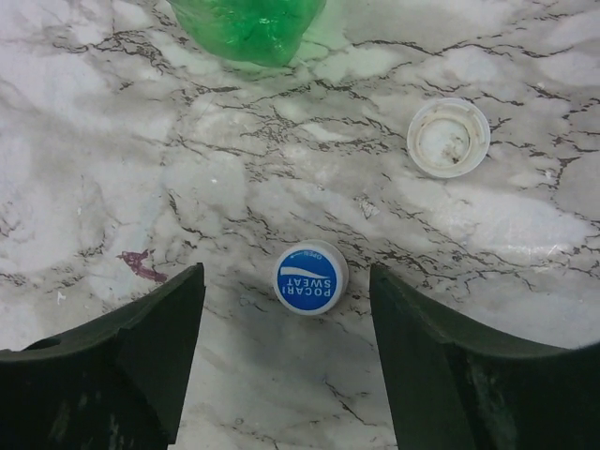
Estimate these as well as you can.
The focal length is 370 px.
Scrolling through this picture from its upper end, which of the green bottle at pixel (259, 32) or the white cap at pixel (448, 131) do you come across first?
Answer:
The green bottle.
Holding the white cap at pixel (448, 131) still, which way must the gripper be shifted, right or left as the camera sees it, to end up at the white cap at pixel (448, 131)?
Answer:
Right.
In the camera's view, should the gripper head right or left to get from the white cap at pixel (448, 131) to the green bottle at pixel (259, 32)?
Answer:
Left.
